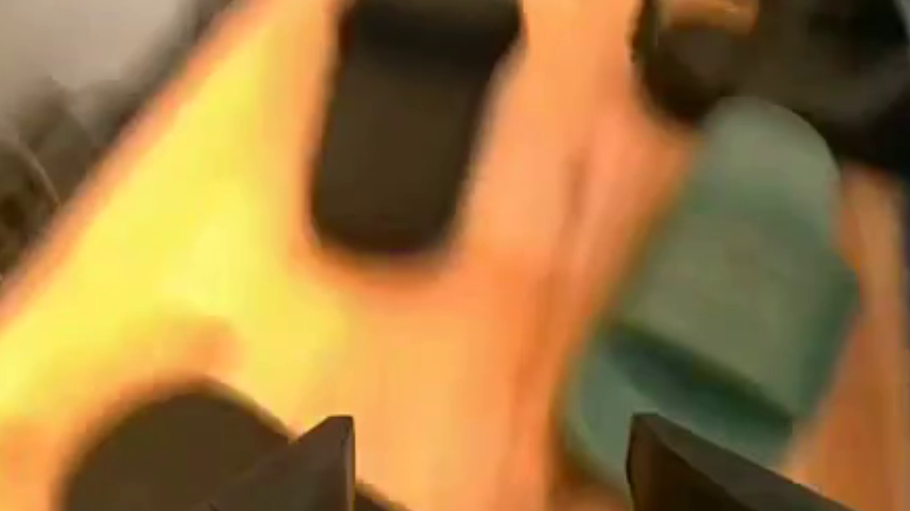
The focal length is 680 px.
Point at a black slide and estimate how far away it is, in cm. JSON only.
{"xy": [429, 28], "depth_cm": 41.3}
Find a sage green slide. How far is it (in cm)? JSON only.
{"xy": [719, 337], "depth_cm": 29.0}
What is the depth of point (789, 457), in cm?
31.9
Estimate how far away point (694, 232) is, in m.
0.326
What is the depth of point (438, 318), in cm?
32.3
